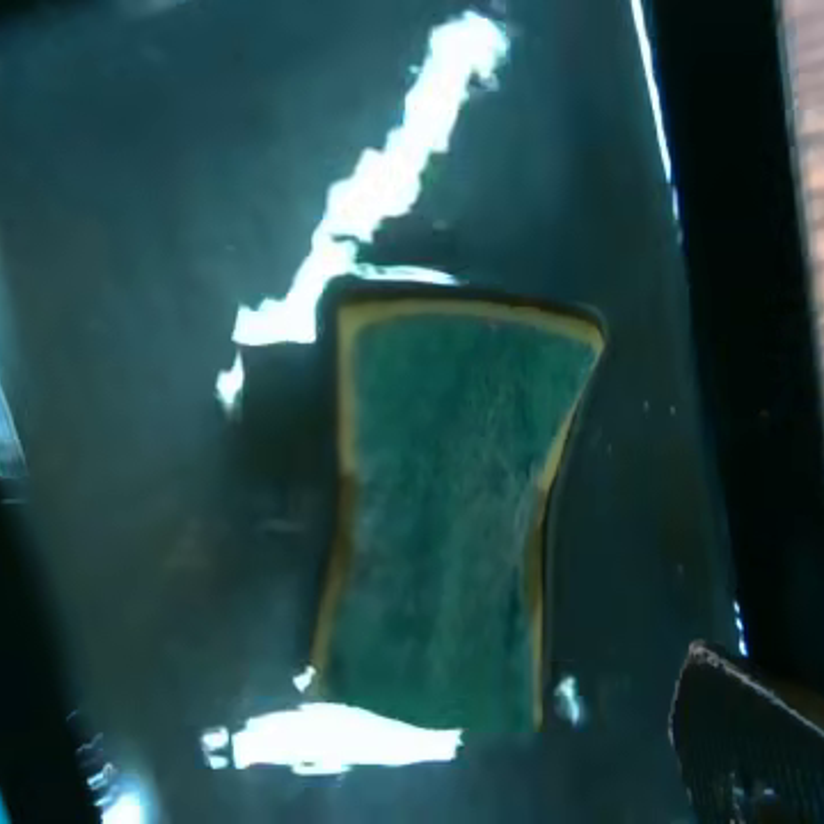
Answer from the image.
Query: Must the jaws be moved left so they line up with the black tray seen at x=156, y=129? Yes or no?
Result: yes
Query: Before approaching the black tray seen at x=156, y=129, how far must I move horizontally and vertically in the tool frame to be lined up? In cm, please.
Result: left by 4, up by 6
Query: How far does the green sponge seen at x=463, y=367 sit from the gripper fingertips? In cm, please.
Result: 9
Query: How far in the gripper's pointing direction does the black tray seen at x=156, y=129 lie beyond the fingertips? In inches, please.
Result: 4
